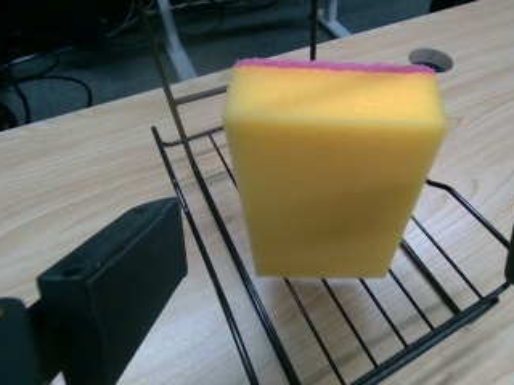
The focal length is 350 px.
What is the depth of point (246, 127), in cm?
10.5
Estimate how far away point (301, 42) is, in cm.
163.5
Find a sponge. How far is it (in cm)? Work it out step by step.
Pixel: (334, 169)
Endpoints: (235, 169), (429, 169)
Size in pixels = 429 - 235 = 194 px
True size ≈ 6.6 cm
Depth = focal length * true size / size in pixels = 350 * 6.6 / 194 = 11.9 cm
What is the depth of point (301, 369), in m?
0.19
